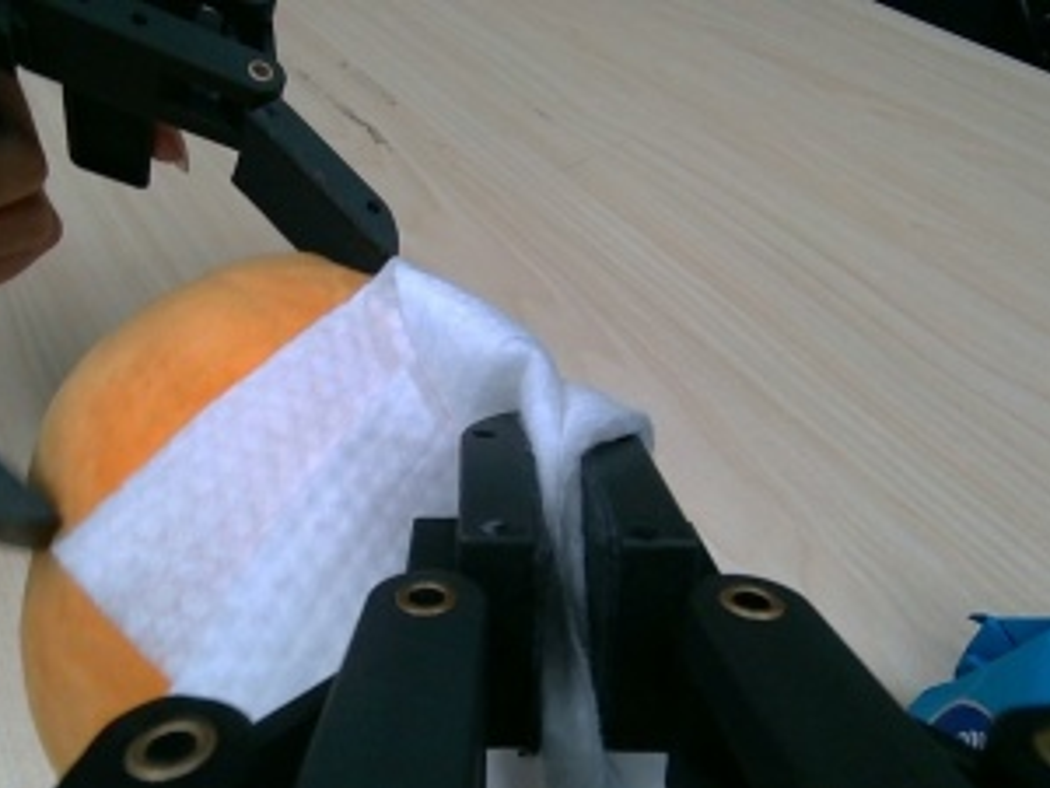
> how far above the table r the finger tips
The drop is 0.113 meters.
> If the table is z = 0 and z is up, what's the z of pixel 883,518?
Its height is 0.000 meters.
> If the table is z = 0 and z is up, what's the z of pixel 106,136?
Its height is 0.112 meters.
